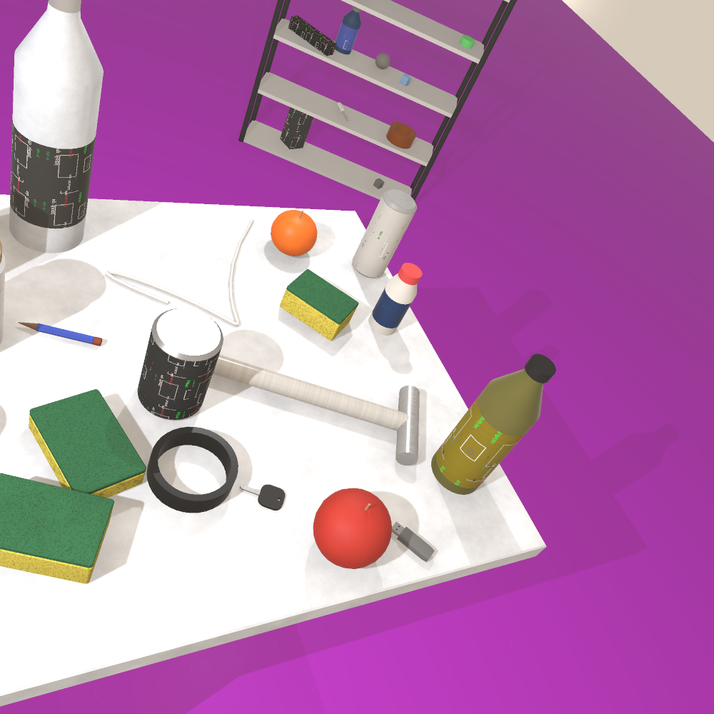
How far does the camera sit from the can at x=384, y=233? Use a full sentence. The can at x=384, y=233 is at a depth of 40.7 inches.
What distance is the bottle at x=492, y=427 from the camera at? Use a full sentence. The bottle at x=492, y=427 appears at a camera distance of 31.1 inches.
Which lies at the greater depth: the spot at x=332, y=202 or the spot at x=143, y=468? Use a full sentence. Between the spot at x=332, y=202 and the spot at x=143, y=468, the object deeper in the scene is the spot at x=332, y=202.
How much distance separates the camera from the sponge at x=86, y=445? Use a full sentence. In this image, the depth of the sponge at x=86, y=445 is roughly 27.8 inches.
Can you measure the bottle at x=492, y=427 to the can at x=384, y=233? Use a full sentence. Measured point to point, the bottle at x=492, y=427 and the can at x=384, y=233 are 14.6 inches apart.
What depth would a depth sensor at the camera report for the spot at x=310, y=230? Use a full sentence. The spot at x=310, y=230 appears at a camera distance of 40.5 inches.
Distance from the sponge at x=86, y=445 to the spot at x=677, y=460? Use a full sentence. The direct distance between the spot at x=677, y=460 and the sponge at x=86, y=445 works out to 92.0 inches.
